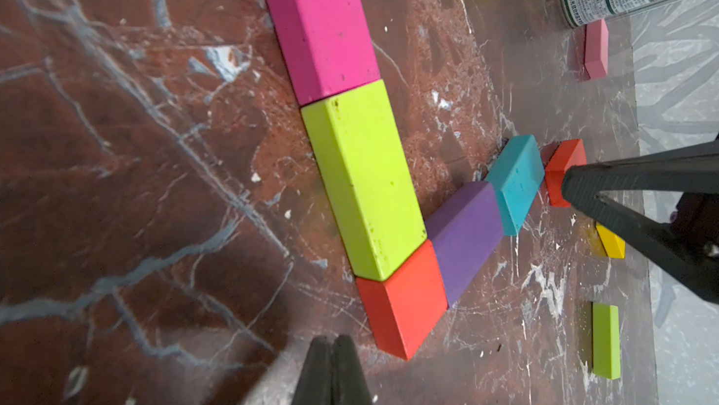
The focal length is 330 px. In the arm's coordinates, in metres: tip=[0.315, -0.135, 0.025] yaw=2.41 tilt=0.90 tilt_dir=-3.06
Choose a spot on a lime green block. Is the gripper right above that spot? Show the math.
Lime green block: at (350, 121)
Where the gripper would land: (303, 340)
Error right in the image ≈ 0.005 m
Error up in the image ≈ 0.065 m
Image right, in the arm's axes = (cos(yaw), sin(yaw)) = (cos(2.41), sin(2.41)) = (-0.744, 0.668)
Image up, in the arm's axes = (-sin(yaw), cos(yaw)) = (-0.668, -0.744)
Move = error right × image right + error up × image up = 0.005 × (-0.744, 0.668) + 0.065 × (-0.668, -0.744) = (-0.047, -0.045) m
Goal = tip + move = (0.315, -0.135) + (-0.047, -0.045) = (0.268, -0.180) m
Distance to move = √((-0.047)² + (-0.045)²) = 0.065 m
Lined up (within 0.02 m)? 0.065 ≥ 0.02, so no
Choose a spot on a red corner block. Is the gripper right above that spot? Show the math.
Red corner block: at (405, 301)
Where the gripper would land: (303, 340)
Error right in the image ≈ 0.033 m
Error up in the image ≈ 0.008 m
Image right, in the arm's axes = (cos(yaw), sin(yaw)) = (cos(2.41), sin(2.41)) = (-0.744, 0.668)
Image up, in the arm's axes = (-sin(yaw), cos(yaw)) = (-0.668, -0.744)
Move = error right × image right + error up × image up = 0.033 × (-0.744, 0.668) + 0.008 × (-0.668, -0.744) = (-0.030, 0.016) m
Goal = tip + move = (0.315, -0.135) + (-0.030, 0.016) = (0.285, -0.119) m
Distance to move = √((-0.030)² + 0.016²) = 0.034 m
Lined up (within 0.02 m)? 0.034 ≥ 0.02, so no
